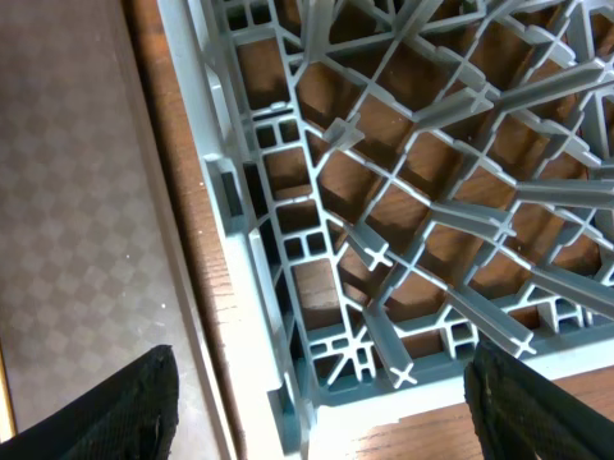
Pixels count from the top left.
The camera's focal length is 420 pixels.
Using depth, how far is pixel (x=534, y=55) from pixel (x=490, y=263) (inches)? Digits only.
5.0

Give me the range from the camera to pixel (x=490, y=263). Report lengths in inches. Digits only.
10.3

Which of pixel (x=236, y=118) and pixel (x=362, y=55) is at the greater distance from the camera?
pixel (x=362, y=55)

